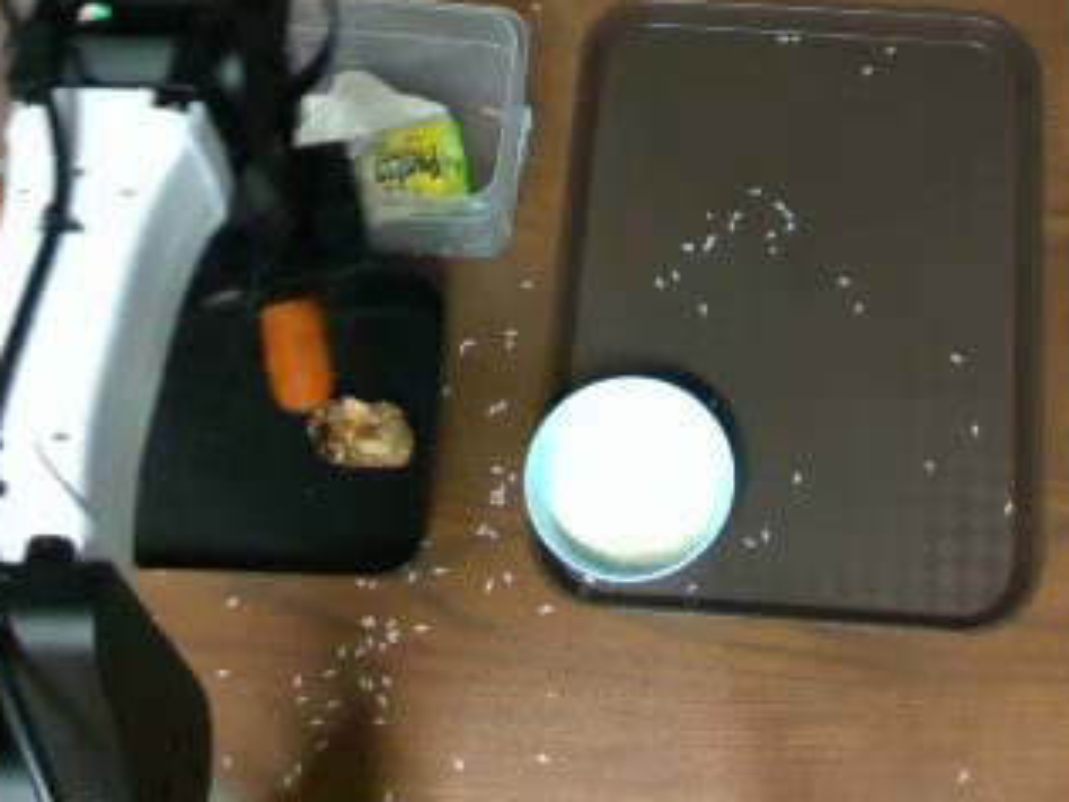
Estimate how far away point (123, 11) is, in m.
0.55
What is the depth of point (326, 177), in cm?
72.9
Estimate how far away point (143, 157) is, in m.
0.52
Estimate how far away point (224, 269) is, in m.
0.71
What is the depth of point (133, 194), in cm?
51.0
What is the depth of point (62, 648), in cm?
41.9
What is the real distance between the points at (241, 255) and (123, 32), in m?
0.16
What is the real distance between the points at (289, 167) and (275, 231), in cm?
3.0
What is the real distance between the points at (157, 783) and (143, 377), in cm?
13.0
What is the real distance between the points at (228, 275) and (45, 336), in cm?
24.2
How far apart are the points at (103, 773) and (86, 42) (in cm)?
25.5
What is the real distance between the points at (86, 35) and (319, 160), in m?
0.19
